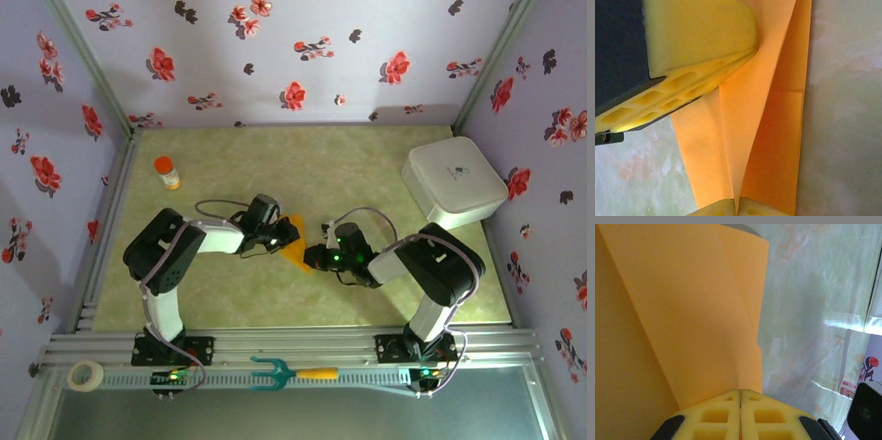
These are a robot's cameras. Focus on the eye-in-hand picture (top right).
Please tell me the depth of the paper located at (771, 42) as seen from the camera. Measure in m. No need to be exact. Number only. 0.09
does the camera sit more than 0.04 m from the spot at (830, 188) yes
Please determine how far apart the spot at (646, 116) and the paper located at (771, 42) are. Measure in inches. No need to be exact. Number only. 2
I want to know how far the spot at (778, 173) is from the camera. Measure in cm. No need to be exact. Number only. 9
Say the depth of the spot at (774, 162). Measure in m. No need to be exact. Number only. 0.09
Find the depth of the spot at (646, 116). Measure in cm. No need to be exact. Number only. 10
